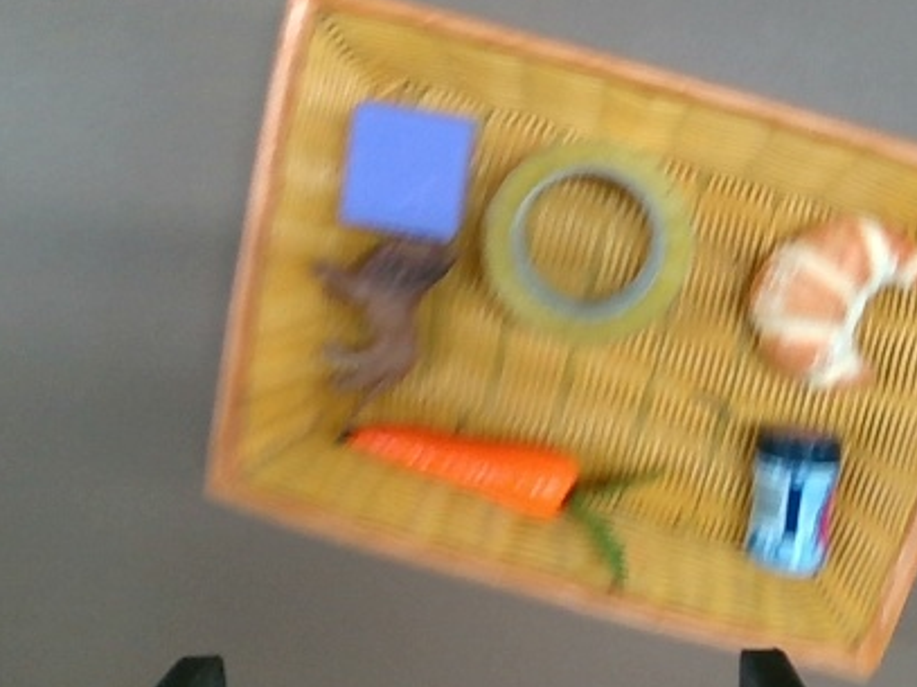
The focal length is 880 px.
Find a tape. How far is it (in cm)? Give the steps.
Location: (580, 320)
Endpoints: (483, 244), (692, 244)
Size in pixels = 692 - 483 = 209 px
Real size ~ 11.9 cm
Distance from the camera = focal length * real size / size in pixels = 880 * 11.9 / 209 = 50.1 cm
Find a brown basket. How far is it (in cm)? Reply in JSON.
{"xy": [670, 399], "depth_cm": 53.3}
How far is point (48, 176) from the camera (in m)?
0.523
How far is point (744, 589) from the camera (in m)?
0.520
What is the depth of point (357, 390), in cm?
52.9
